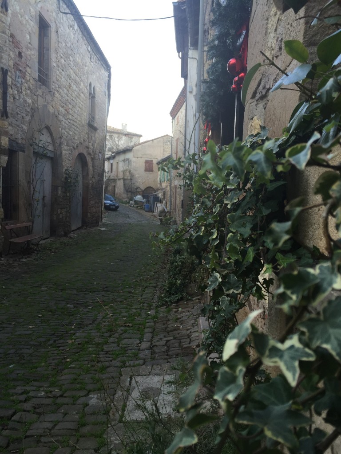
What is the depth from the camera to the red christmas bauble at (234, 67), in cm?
388.5
